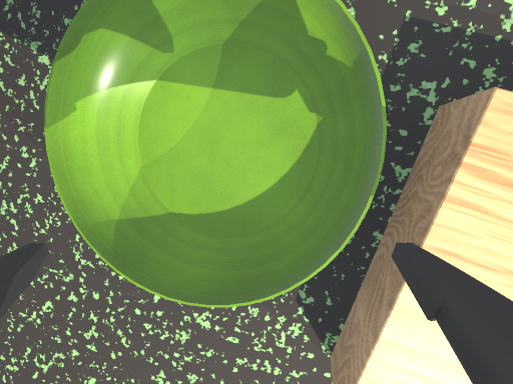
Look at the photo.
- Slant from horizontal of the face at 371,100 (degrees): 81
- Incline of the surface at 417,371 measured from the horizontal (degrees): 0
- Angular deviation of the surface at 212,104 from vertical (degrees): 90
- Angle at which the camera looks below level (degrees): 76
